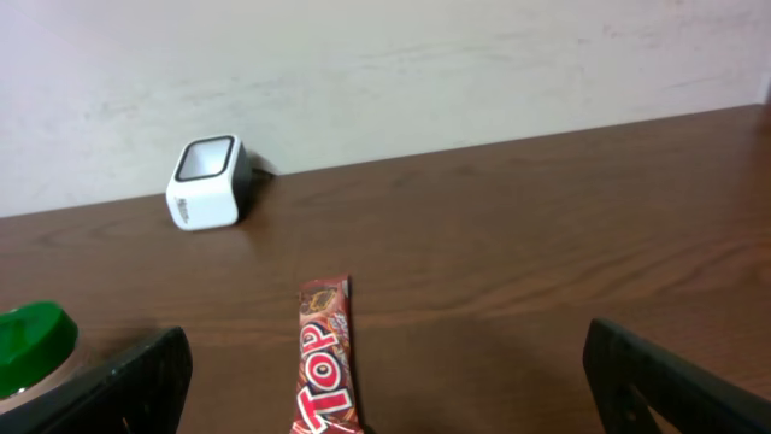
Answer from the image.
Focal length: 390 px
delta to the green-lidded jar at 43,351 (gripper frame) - 214 mm left, 108 mm down and 113 mm forward
